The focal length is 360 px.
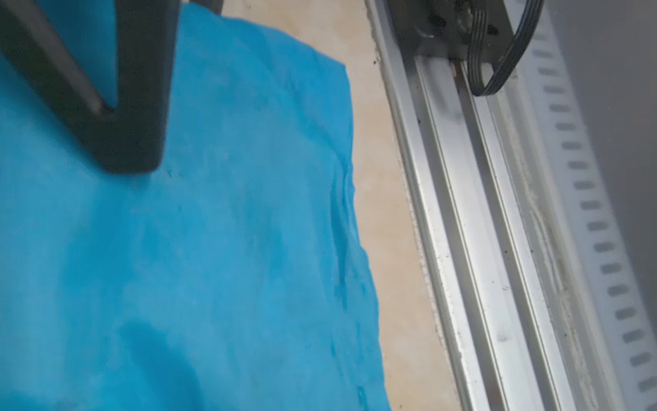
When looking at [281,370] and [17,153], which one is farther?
[281,370]

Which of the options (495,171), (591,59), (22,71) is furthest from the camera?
(591,59)

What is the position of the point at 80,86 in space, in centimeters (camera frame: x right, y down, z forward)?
(-5.5, -2.4, 7.8)

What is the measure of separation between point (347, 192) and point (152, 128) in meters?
0.08

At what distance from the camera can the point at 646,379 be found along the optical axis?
191 mm

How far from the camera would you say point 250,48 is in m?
0.15

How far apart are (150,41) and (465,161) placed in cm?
15.4

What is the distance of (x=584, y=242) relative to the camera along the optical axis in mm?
206

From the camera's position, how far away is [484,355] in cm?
15.5

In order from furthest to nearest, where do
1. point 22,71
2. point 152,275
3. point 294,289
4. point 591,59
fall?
point 591,59, point 294,289, point 152,275, point 22,71

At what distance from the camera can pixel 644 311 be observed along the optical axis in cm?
20.8

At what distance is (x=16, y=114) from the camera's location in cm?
8.8

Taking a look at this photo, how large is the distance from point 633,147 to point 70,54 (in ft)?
0.98

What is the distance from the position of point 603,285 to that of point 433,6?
15.7cm

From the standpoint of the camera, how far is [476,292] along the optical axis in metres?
0.17

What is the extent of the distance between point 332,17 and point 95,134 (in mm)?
136

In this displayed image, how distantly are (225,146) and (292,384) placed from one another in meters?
0.08

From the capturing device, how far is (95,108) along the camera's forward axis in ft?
0.26

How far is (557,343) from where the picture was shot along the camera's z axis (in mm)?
174

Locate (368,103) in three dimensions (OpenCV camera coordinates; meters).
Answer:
(0.017, -0.041, 0.178)

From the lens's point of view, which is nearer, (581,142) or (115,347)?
(115,347)

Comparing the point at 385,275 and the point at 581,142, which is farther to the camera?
the point at 581,142

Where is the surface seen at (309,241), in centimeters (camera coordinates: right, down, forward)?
(-0.7, 1.3, 13.0)
